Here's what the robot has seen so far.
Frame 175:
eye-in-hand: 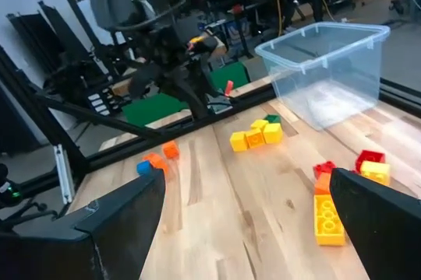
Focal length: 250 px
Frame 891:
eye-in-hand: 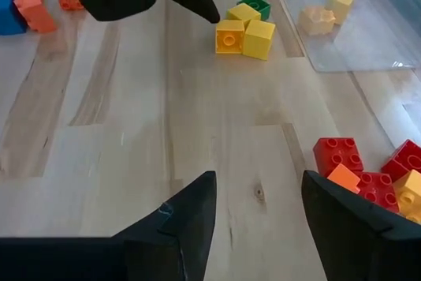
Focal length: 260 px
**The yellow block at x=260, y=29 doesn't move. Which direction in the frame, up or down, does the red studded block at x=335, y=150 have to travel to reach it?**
up

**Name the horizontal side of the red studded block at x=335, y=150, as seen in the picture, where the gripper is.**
left

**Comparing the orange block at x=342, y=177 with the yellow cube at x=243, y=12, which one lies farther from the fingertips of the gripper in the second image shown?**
the yellow cube

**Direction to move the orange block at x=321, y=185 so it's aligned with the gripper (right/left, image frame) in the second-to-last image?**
left

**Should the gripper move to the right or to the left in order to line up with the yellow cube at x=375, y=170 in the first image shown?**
right

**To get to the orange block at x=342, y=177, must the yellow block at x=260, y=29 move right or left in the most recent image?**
right

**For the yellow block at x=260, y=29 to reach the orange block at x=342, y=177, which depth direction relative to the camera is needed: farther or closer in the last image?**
closer

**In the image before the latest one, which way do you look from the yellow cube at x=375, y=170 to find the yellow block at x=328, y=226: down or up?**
down

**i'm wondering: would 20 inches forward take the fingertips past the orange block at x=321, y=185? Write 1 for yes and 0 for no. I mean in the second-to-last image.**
1

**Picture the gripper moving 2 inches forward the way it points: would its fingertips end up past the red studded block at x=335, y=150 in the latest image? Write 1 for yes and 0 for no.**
0

